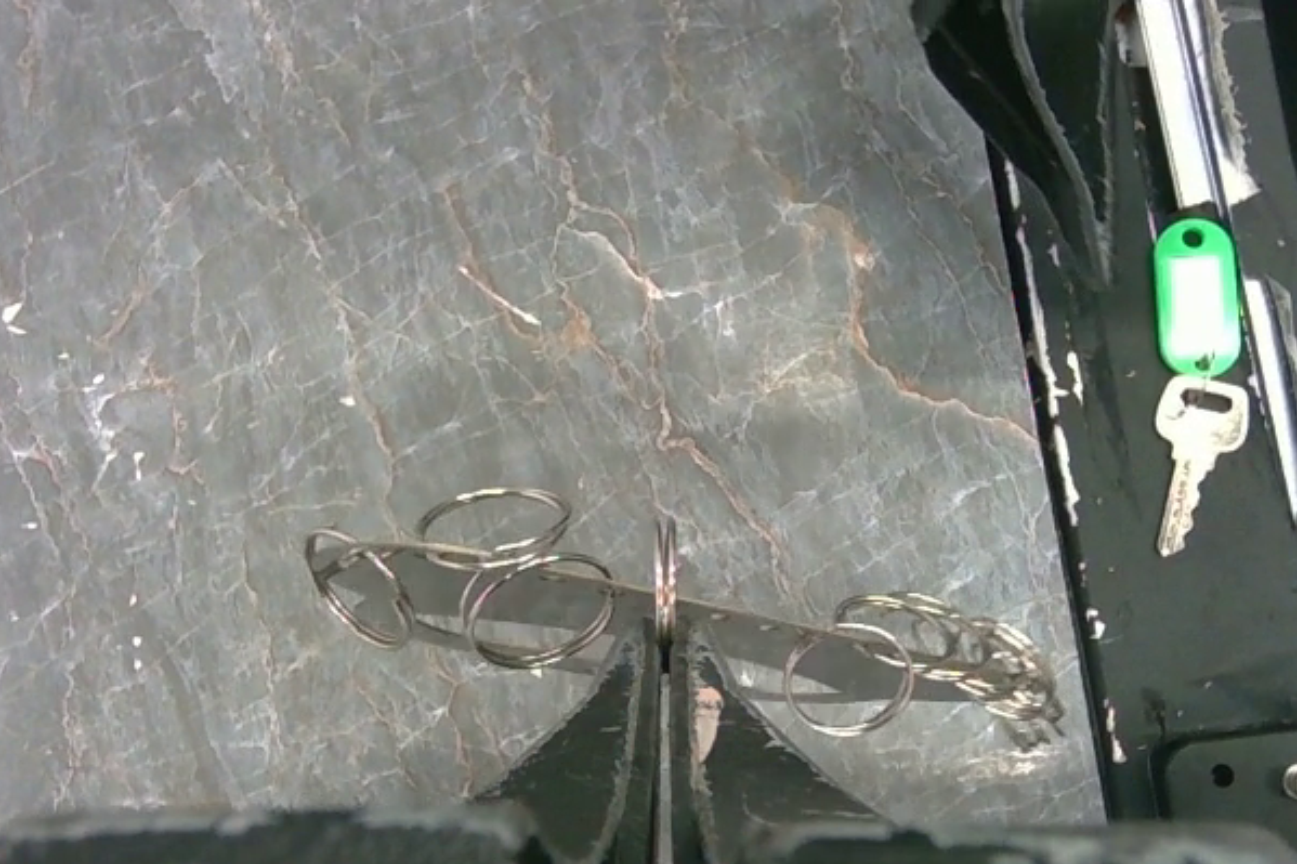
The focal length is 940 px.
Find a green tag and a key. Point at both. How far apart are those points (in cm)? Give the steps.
Green tag: at (1196, 258), depth ≈ 27.5 cm
Key: at (1202, 412), depth ≈ 27.1 cm
Gap in the image plane ≈ 4.6 cm
Depth gap = 27.5 - 27.1 = 0.4 cm
Distance = sqrt(gap in the image plane^2 + depth gap^2) = sqrt(4.6^2 + 0.4^2) = 4.6 cm
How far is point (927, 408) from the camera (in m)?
0.282
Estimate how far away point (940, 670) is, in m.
0.274
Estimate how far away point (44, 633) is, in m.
0.303
